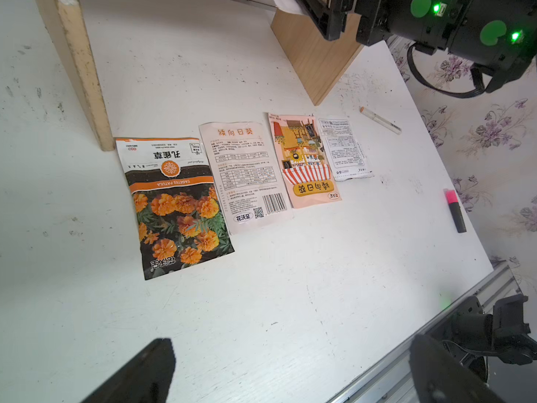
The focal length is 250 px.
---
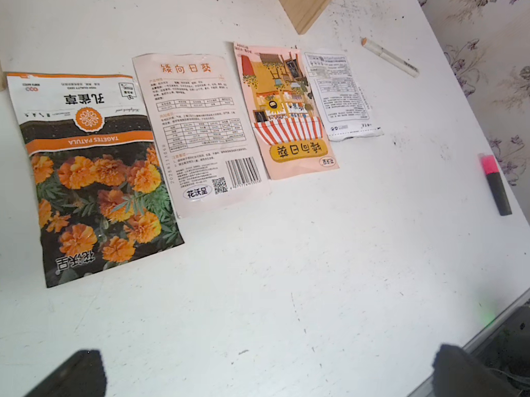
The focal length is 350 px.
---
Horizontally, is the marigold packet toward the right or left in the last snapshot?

Left.

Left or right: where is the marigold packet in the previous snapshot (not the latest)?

Left.

